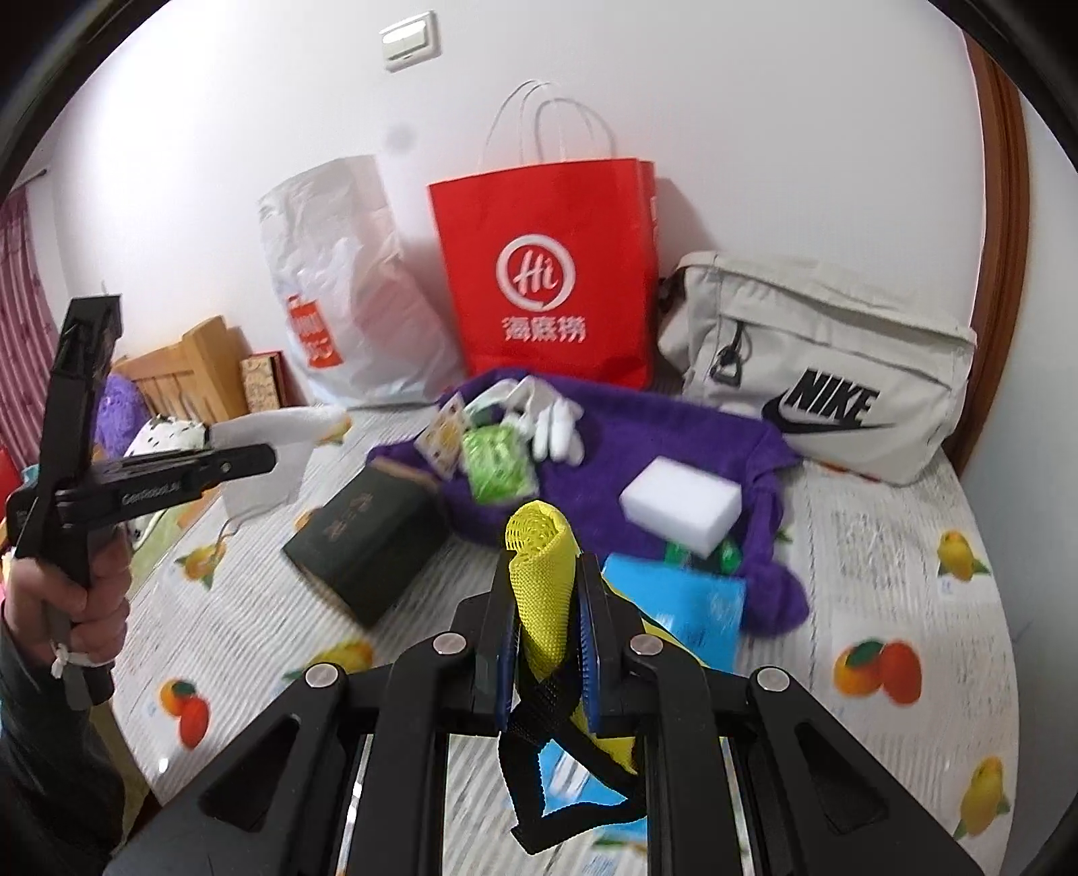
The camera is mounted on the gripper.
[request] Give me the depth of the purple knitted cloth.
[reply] 41.1 centimeters
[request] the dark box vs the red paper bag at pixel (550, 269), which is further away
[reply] the red paper bag
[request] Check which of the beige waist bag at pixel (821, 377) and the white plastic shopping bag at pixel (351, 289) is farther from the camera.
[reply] the white plastic shopping bag
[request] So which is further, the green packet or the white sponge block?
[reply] the green packet
